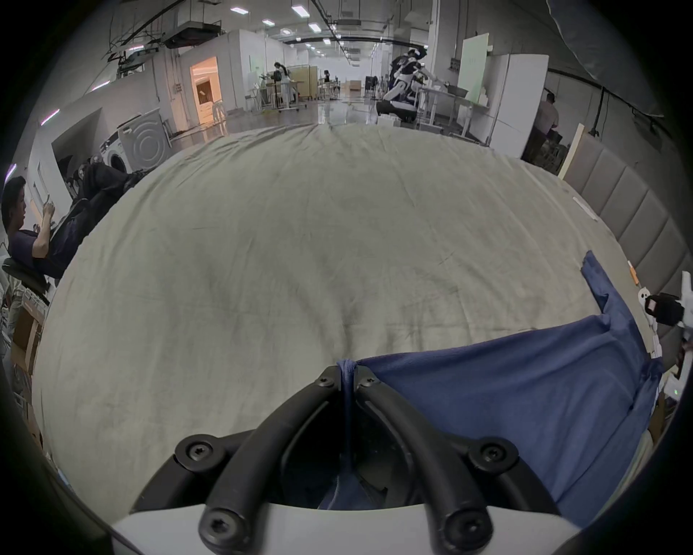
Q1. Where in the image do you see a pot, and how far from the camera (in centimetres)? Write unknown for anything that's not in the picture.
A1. unknown

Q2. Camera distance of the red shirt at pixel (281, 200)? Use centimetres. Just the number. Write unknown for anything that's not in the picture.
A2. unknown

